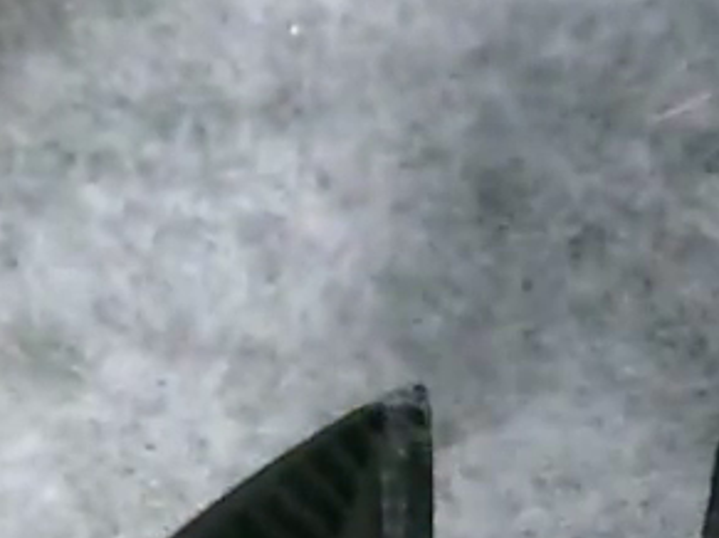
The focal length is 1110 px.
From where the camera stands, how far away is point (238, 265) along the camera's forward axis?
0.12 m

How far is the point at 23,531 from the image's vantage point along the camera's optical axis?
139 mm

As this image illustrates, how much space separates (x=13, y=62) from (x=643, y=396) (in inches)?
2.82

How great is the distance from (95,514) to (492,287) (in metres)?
0.06

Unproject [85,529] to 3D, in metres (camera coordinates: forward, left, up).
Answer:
(0.138, 0.032, -0.031)

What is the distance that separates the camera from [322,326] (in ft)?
0.39

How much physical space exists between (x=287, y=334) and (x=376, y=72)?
0.101 ft

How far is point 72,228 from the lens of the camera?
11.9 cm

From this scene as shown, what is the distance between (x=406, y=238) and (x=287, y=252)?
1.2cm

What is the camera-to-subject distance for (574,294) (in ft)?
0.37

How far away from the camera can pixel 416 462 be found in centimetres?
11.8

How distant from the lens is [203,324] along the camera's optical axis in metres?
0.12

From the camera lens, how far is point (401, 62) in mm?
105

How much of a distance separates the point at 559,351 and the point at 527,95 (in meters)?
0.03

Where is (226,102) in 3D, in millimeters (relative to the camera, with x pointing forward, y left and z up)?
(110, 13, 16)

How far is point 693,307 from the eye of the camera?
0.365 ft

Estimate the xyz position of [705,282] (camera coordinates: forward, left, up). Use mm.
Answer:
(110, -35, -1)

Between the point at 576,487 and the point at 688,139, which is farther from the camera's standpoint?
the point at 576,487

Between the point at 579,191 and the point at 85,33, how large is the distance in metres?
0.05
